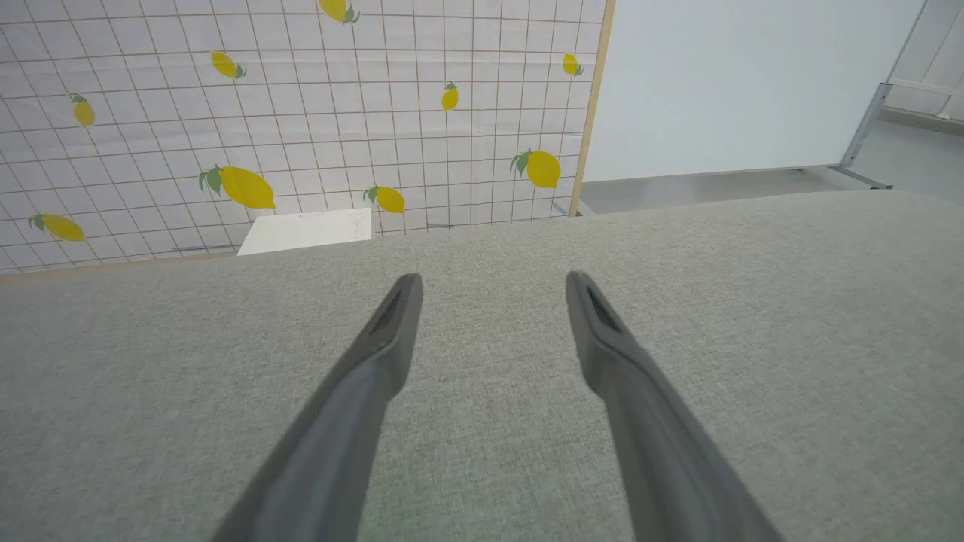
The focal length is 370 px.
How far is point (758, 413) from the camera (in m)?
0.151
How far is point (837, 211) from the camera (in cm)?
34.1
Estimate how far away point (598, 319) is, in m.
0.088
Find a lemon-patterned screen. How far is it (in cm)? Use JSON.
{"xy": [263, 112], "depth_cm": 62.1}
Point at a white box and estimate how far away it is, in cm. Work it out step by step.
Location: (308, 229)
Endpoints: (246, 236), (371, 221)
Span in the image = sqrt((371 - 246)**2 + (236 - 221)**2) = 126 px
Physical span ~ 22.5 cm
Distance from the camera = focal length * physical span / span in the image = 370 * 22.5 / 126 = 66.1 cm
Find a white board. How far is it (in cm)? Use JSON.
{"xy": [739, 81], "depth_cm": 101.9}
